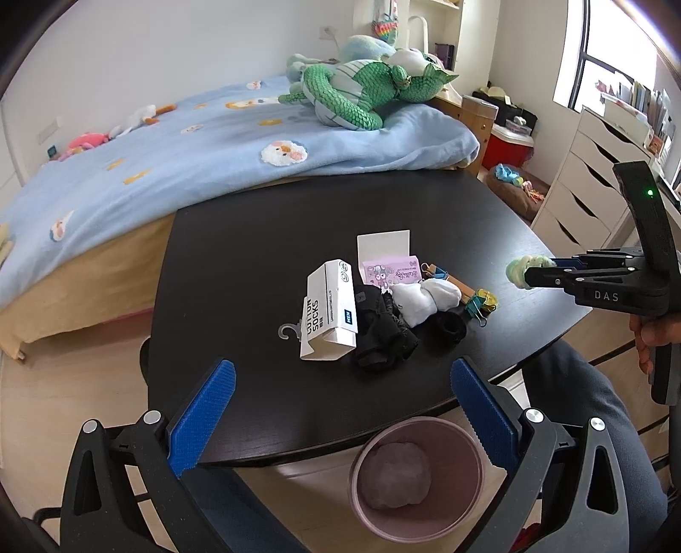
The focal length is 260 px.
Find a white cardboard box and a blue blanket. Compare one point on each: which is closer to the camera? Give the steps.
White cardboard box: pixel (330, 314), depth ≈ 19.4 cm
Blue blanket: pixel (230, 139), depth ≈ 51.0 cm
Comparison: 19.4 < 51.0
Closer: white cardboard box
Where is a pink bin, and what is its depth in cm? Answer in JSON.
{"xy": [457, 469], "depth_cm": 35.3}
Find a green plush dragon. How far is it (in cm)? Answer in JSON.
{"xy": [344, 95], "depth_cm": 44.6}
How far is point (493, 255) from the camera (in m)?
0.324
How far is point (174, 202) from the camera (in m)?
0.369
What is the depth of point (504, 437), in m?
0.060
